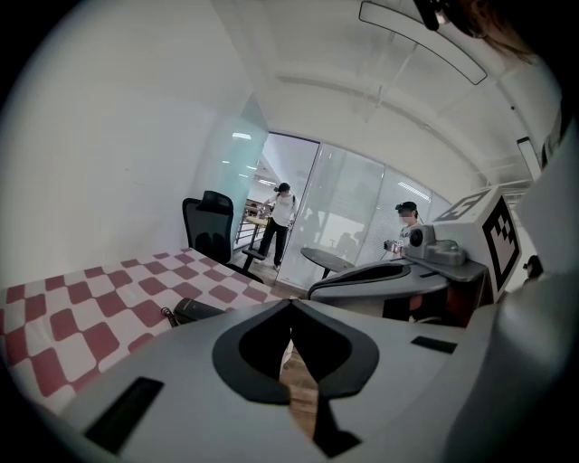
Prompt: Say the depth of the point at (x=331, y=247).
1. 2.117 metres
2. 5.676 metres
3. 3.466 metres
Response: 1

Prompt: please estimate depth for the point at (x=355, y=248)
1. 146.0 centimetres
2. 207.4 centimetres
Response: 2

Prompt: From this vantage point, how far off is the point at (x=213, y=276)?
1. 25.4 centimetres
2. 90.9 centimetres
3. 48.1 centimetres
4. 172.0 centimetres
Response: 3

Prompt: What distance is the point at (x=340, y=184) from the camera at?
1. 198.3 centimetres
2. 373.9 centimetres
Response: 1

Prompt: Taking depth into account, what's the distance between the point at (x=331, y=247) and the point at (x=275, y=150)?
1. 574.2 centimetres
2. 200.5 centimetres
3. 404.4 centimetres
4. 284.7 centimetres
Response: 2

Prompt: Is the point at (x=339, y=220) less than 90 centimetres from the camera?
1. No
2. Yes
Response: 1

